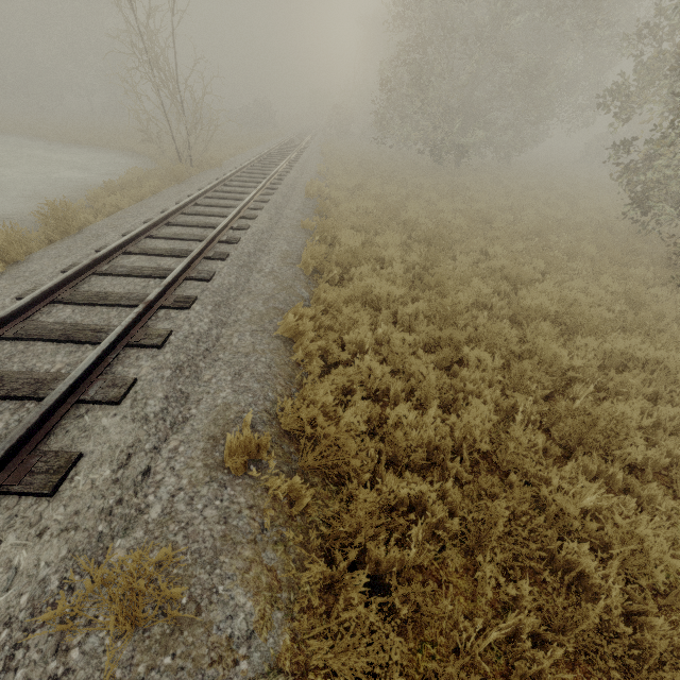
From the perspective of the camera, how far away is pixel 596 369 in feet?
17.3

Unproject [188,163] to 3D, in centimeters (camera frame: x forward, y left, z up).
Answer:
(1717, 765, 893)

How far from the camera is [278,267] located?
709 cm

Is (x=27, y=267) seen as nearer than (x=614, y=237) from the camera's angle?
Yes

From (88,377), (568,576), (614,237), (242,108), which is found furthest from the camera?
(242,108)

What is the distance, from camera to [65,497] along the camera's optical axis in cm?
268

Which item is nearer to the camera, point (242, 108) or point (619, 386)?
point (619, 386)

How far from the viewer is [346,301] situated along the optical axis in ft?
22.0

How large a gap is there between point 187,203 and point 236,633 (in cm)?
1001

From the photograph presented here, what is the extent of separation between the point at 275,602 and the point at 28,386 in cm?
331

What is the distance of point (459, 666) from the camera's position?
234 centimetres

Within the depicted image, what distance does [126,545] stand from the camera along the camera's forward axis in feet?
8.43

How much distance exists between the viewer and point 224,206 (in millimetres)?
9977

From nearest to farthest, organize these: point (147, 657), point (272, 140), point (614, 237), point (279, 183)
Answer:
point (147, 657)
point (614, 237)
point (279, 183)
point (272, 140)

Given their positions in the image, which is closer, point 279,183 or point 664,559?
point 664,559

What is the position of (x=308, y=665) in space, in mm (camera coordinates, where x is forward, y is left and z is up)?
(2404, 222, -2303)

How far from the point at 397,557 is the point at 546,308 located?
518cm

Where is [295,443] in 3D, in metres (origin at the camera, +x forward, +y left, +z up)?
(3.77, 0.49, -1.15)

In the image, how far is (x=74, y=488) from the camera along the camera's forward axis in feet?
8.99

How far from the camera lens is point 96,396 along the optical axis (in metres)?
3.50

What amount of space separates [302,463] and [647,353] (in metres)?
5.60

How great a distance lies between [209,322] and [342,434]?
2.88m

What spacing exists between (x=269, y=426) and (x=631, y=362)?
18.5 feet
